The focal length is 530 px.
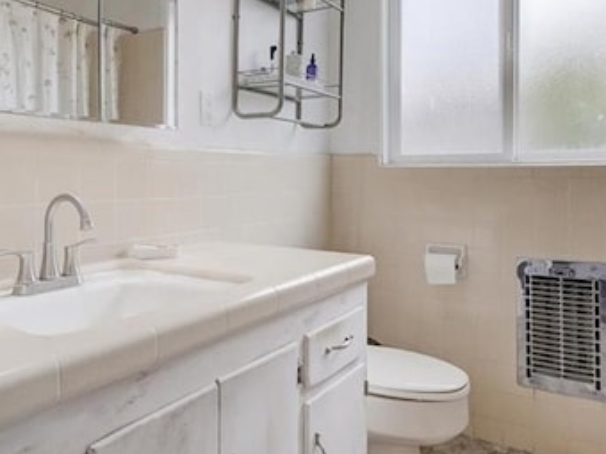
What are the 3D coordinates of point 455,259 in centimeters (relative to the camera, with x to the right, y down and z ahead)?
(61, 12, 218)

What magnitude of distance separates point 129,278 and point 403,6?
1.80 metres

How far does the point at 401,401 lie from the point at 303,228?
33.6 inches

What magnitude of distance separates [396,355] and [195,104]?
1.19 metres

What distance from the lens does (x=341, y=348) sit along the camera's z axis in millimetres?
1406

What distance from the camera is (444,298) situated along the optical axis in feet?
7.52

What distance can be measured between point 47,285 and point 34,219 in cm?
18

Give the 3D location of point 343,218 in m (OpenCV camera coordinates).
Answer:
(0.19, -0.05, 2.51)

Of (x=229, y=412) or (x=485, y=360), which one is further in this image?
(x=485, y=360)

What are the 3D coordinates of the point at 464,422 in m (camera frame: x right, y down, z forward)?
(0.52, 0.62, 1.80)

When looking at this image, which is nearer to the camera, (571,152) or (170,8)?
(170,8)

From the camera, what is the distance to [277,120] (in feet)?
6.86

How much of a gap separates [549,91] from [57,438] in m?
2.09

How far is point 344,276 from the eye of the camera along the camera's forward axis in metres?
1.37

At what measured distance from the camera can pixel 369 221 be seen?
2443mm

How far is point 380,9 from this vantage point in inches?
92.1

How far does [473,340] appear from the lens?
88.8 inches

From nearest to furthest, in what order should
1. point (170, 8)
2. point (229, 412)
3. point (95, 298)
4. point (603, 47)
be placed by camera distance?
point (229, 412) < point (95, 298) < point (170, 8) < point (603, 47)

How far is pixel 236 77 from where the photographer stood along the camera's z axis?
1861mm

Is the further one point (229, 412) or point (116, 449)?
point (229, 412)

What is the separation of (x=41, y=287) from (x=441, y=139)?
1774 millimetres

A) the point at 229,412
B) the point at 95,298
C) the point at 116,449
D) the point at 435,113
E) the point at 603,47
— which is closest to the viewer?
the point at 116,449

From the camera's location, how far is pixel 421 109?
94.4 inches
